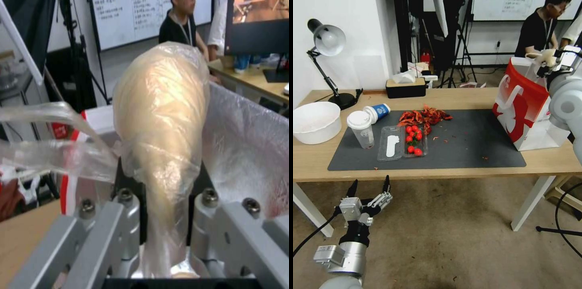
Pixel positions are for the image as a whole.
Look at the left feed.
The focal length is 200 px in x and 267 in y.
the depth at the point at x=17, y=72, in centimetres? Reply in plain English. 163.5 cm from the camera.
What is the distance between the point at x=273, y=19 and the point at x=244, y=57, measured point to point, in centimetres? Reply in plain English. Just about 19.4 cm.
Let me check the distance from the point at x=254, y=42 to the point at x=60, y=38. (in centimetres) Reply in plain English. It's about 195.9 cm.
Say the depth of the point at x=93, y=62. (in centimetres) Reply in plain English. Somewhere near 223.8 cm.
Can you tell how far the point at x=244, y=57 is from the camera, in centimetres? Reply in plain English. The depth is 118.1 cm.
What's the depth to the point at x=273, y=19, in centimetres? Reply in plain English. Estimated at 103.7 cm.
